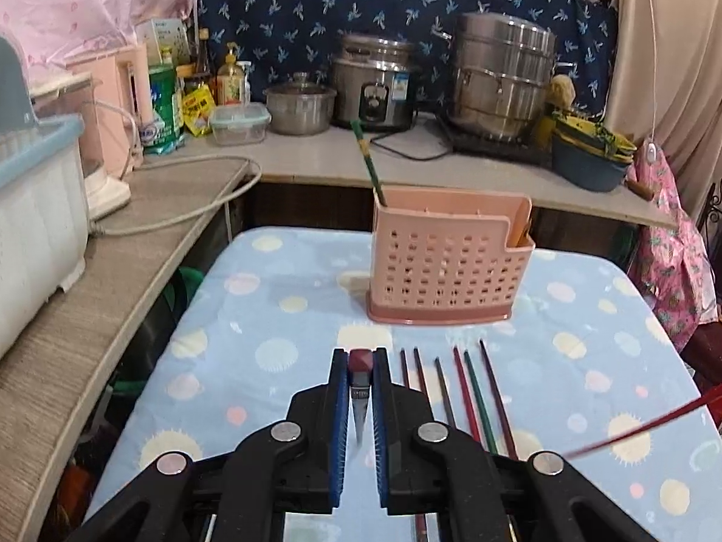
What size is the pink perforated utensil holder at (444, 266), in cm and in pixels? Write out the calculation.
True size ≈ 15.8 cm
Edges: (447, 324), (456, 189)
Apparent size = √((456 − 447)² + (324 − 189)²) = 135 px
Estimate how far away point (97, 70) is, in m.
0.461
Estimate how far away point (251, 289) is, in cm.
46.6
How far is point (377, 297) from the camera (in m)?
0.423
